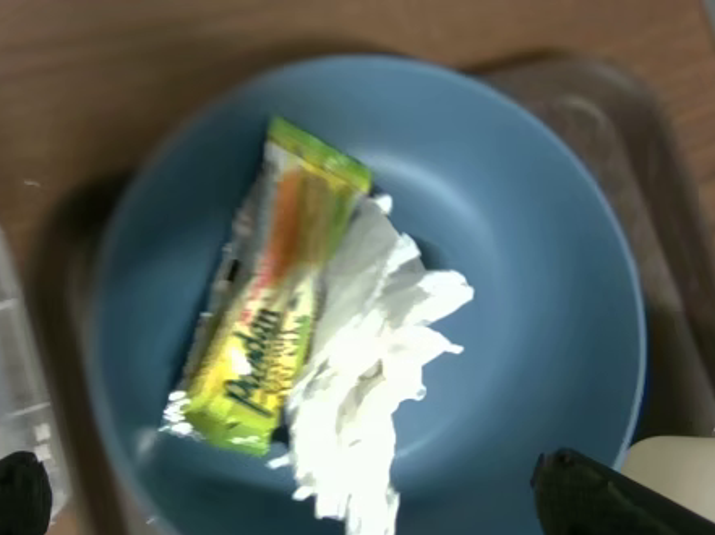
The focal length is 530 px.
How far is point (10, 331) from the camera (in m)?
0.219
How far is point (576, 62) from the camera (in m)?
0.244
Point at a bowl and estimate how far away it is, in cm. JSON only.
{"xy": [505, 216], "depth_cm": 22.4}
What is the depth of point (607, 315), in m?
0.202
